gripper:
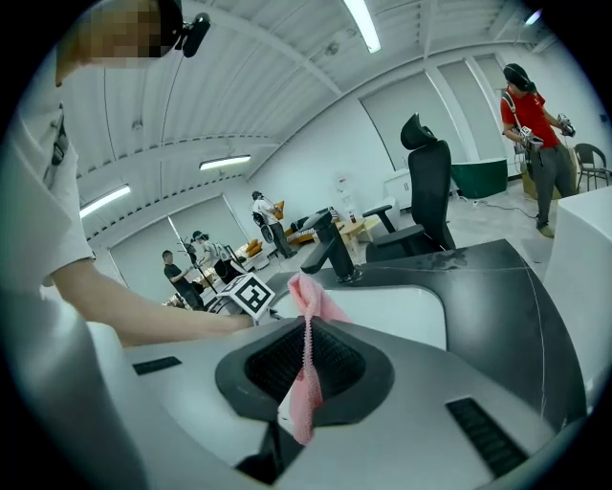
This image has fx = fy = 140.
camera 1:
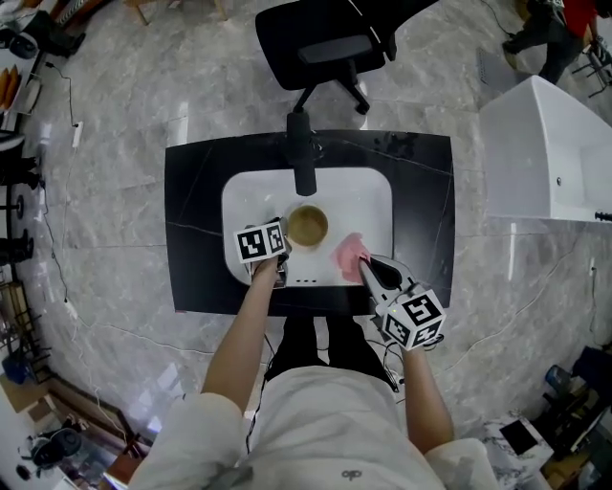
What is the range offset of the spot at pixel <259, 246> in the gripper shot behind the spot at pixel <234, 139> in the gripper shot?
1.40 metres
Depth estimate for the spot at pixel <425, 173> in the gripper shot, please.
0.66 metres
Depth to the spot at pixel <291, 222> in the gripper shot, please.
4.27 metres
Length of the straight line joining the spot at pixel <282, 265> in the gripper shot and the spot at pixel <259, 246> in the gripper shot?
0.88 metres
